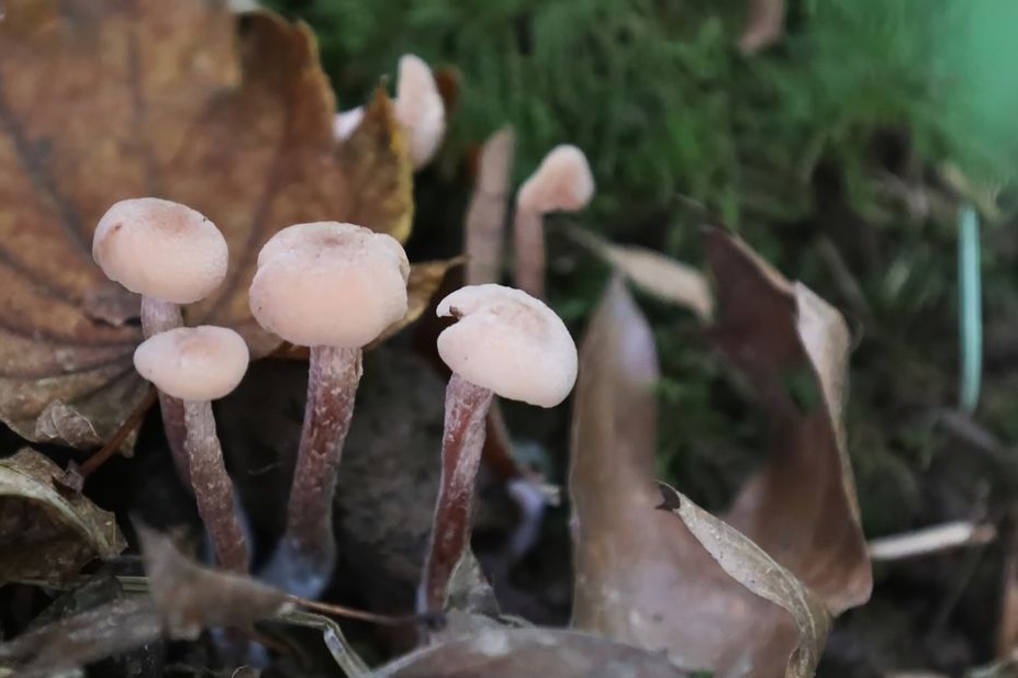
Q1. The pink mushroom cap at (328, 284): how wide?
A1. 0.016 metres

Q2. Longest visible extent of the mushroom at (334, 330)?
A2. 0.039 metres

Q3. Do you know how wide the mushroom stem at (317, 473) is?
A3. 0.005 metres

